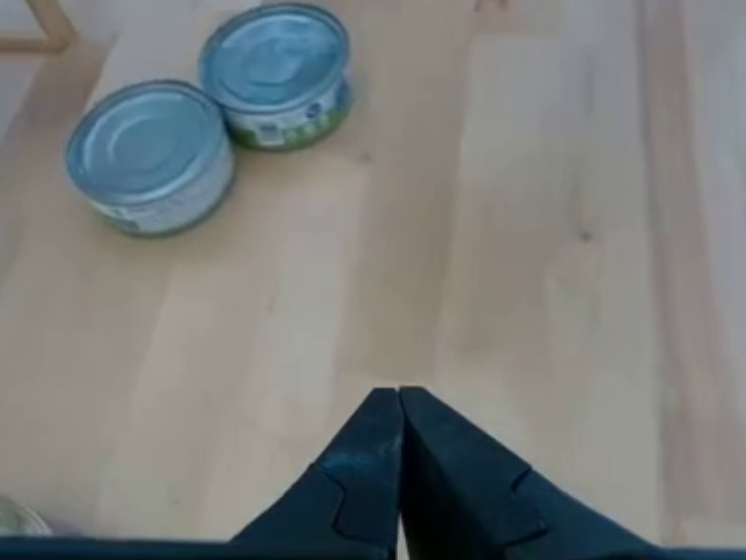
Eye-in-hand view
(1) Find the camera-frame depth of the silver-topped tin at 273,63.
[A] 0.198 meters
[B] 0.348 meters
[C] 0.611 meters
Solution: B
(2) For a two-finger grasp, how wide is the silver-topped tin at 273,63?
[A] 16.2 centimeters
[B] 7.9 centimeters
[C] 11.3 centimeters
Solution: B
